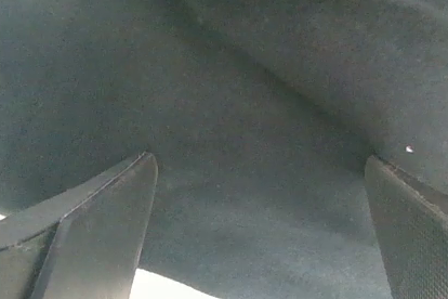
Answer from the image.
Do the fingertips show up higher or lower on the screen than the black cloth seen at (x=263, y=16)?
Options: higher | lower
lower
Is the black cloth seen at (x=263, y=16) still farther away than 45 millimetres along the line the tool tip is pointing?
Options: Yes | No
No
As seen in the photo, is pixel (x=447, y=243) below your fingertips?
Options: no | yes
yes
